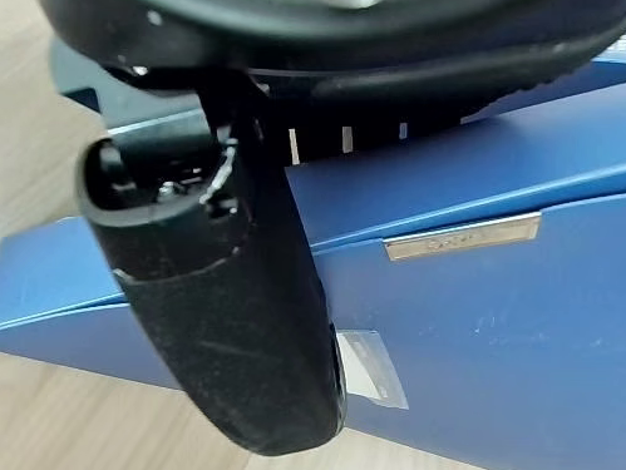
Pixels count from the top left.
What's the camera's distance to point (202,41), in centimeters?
~5.2 cm
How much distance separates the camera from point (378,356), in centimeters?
~12.6 cm
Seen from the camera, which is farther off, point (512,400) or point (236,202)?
Point (512,400)
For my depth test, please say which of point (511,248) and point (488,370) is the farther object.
Point (488,370)
